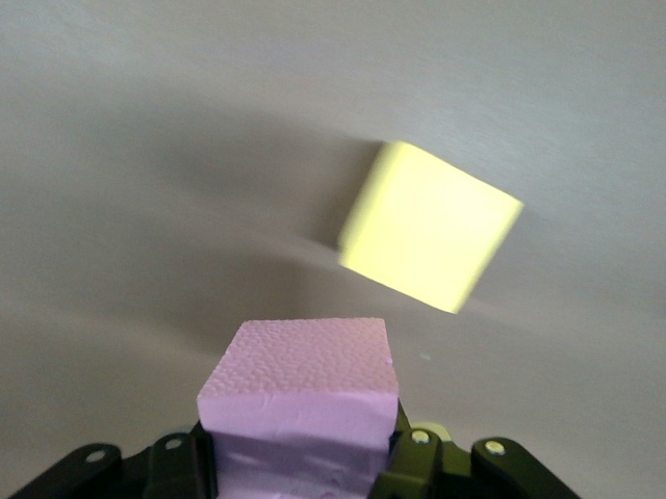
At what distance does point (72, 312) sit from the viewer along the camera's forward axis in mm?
263

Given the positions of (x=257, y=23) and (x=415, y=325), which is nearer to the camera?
(x=257, y=23)

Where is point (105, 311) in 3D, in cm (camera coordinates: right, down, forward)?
(-15.0, 3.9, 26.2)

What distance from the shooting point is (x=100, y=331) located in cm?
26.6

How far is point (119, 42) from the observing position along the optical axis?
0.219 meters

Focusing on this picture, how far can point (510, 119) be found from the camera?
0.221 meters

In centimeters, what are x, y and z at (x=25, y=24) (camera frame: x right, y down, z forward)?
(-17.0, -12.4, 21.9)

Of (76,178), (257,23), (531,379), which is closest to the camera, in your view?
(257,23)

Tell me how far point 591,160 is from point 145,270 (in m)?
0.273

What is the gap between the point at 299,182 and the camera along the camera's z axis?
235 millimetres

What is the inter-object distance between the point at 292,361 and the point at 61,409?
24.7cm

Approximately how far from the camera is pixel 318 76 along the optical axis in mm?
219

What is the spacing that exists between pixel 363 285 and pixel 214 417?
5.74 inches

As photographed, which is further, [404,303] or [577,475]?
[577,475]

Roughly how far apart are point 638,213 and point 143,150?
0.290 meters

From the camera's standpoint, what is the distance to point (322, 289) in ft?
0.824

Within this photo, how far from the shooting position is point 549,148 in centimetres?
22.4

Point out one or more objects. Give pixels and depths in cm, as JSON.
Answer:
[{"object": "pink block", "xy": [302, 400], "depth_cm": 11.3}]
